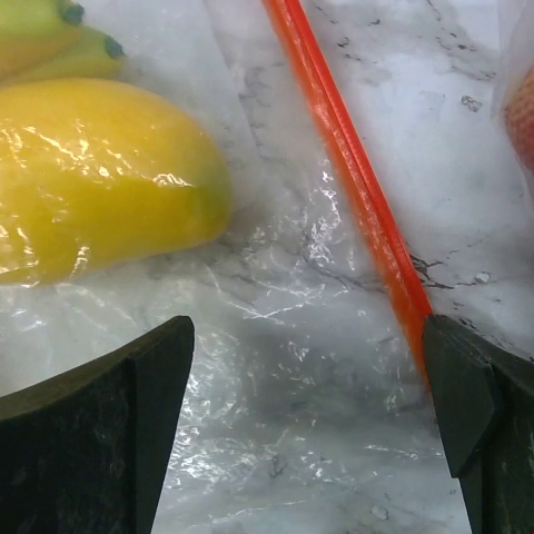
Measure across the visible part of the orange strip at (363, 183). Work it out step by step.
Actual size ≈ 1.2 cm
Edges: (346, 192), (376, 178)
Size in pixels = sqrt((376 - 346)^2 + (192 - 178)^2) = 33 px
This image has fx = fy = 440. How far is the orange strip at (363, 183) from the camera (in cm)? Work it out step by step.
Depth = focal length * actual size / size in pixels = 440 * 1.2 / 33 = 16.0 cm
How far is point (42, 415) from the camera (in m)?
0.07
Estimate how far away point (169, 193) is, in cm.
13.5
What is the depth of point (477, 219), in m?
0.16
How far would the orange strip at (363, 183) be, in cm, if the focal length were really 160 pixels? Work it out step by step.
Depth = focal length * actual size / size in pixels = 160 * 1.2 / 33 = 5.8 cm
